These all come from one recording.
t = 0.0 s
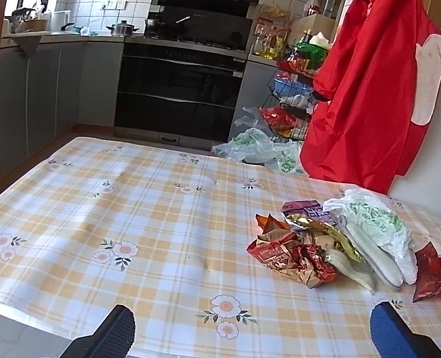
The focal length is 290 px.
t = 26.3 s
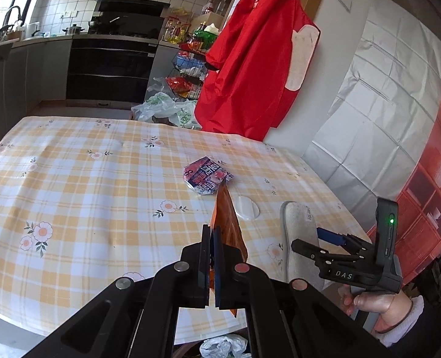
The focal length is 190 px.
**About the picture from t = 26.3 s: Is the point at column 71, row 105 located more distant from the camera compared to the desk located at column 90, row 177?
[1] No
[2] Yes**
[2] Yes

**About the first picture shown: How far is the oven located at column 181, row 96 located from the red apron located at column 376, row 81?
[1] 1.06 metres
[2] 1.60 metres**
[2] 1.60 metres

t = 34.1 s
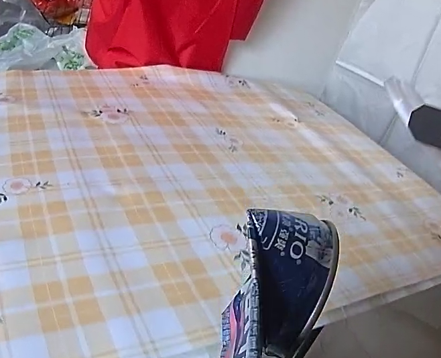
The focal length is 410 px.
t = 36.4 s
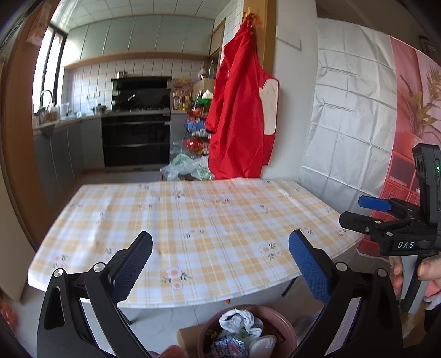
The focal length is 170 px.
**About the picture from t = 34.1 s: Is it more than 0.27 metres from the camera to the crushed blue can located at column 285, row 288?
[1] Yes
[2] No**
[2] No

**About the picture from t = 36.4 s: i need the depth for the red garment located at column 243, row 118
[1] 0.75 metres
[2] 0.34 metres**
[1] 0.75 metres

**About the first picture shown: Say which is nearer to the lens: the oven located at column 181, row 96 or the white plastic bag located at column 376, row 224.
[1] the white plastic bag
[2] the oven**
[1] the white plastic bag

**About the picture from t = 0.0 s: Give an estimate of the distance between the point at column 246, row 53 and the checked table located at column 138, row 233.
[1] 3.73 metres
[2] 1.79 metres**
[2] 1.79 metres

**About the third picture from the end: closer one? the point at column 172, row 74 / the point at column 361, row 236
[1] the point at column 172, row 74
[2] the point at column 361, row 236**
[2] the point at column 361, row 236

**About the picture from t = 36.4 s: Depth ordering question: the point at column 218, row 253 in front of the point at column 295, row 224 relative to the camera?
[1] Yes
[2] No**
[1] Yes

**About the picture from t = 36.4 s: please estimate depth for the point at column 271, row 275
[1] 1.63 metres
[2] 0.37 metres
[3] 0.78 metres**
[2] 0.37 metres

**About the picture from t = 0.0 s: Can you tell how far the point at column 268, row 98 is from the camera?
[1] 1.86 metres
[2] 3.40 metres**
[1] 1.86 metres

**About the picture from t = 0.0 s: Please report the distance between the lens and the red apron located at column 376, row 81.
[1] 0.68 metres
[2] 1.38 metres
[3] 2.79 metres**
[1] 0.68 metres

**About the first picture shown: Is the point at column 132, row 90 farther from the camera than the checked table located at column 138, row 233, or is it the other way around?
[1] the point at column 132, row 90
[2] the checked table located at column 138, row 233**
[1] the point at column 132, row 90

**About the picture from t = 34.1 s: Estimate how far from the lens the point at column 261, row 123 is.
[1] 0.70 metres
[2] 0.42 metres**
[1] 0.70 metres

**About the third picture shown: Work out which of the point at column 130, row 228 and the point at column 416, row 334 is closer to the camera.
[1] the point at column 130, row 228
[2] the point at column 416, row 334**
[1] the point at column 130, row 228

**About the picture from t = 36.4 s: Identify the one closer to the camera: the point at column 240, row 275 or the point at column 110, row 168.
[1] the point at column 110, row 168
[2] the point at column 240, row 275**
[2] the point at column 240, row 275

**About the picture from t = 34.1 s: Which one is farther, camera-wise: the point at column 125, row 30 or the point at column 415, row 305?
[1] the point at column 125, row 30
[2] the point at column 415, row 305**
[2] the point at column 415, row 305

